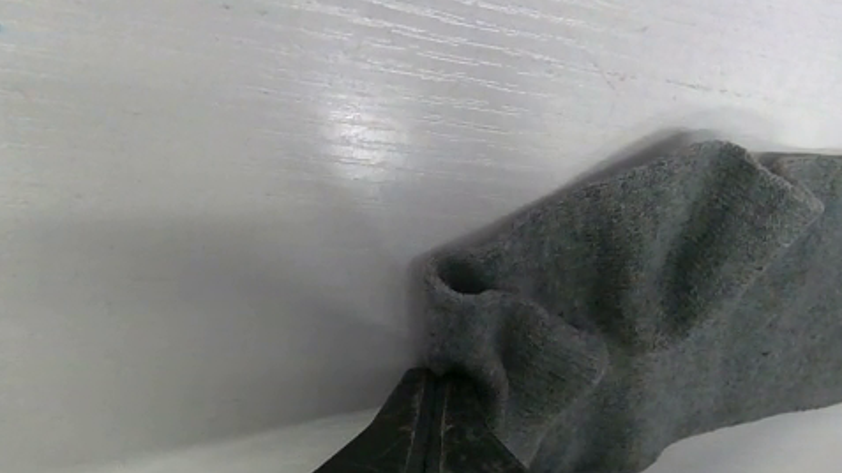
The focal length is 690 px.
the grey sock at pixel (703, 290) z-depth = 153 millimeters.
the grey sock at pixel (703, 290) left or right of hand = Right.
